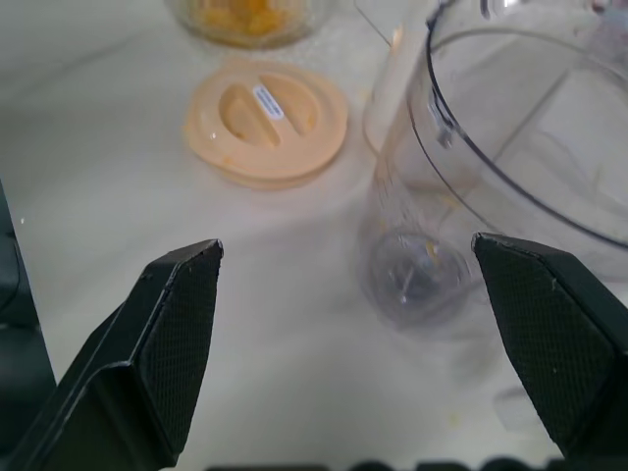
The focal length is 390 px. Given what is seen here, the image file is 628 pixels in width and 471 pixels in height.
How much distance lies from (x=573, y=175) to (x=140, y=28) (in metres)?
0.385

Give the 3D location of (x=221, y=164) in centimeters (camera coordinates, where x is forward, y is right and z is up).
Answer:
(29.1, -6.7, 5.4)

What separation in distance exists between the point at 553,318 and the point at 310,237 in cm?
22.1

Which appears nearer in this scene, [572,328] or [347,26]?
[572,328]

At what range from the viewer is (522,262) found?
8.0cm

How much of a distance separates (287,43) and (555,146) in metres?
0.282

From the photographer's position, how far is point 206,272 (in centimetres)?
8.9

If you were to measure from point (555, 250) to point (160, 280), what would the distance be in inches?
3.12

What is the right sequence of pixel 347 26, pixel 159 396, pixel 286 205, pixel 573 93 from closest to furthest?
pixel 159 396
pixel 573 93
pixel 286 205
pixel 347 26

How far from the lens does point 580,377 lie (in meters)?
0.064

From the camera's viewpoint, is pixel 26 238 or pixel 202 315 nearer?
pixel 202 315

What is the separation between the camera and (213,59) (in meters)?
0.365

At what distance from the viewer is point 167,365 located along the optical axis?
66 mm

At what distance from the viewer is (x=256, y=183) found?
30.1 centimetres

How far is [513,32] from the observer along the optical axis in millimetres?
184

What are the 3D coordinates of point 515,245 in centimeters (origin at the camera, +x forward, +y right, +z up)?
(8.5, 4.5, -0.2)

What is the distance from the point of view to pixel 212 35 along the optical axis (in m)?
0.377

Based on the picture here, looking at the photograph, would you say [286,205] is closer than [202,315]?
No

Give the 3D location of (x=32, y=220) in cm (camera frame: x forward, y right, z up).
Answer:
(26.4, -19.1, 1.1)

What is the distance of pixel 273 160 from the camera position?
29.4cm

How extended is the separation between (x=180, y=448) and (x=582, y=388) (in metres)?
0.070

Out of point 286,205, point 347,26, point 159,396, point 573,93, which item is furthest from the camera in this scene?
point 347,26

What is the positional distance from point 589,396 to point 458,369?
0.691 feet
